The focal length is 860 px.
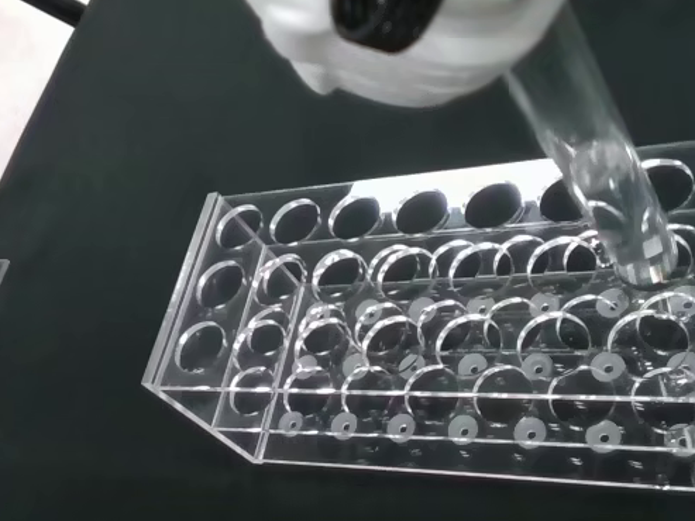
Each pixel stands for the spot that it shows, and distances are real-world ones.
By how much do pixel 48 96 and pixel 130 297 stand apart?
20.5 centimetres

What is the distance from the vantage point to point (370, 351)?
31.6 centimetres

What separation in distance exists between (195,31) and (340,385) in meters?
0.294

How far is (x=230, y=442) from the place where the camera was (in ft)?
1.059

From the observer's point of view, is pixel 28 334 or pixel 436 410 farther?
pixel 28 334

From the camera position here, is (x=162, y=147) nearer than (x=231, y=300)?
No

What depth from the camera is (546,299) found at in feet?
0.967

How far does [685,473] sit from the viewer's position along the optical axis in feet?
0.870

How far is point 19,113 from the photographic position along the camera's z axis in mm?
2156

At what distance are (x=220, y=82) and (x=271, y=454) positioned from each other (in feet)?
0.772

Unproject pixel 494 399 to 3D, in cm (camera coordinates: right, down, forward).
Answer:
(5.1, 4.8, 29.8)

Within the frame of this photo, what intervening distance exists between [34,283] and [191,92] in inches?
5.41

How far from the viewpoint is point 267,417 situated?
12.76 inches

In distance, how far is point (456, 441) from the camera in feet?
0.985

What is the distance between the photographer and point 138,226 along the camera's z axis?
1.470 feet

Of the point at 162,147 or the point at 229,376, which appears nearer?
the point at 229,376

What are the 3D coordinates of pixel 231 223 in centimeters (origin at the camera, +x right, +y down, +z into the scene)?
(-4.2, -1.4, 31.2)
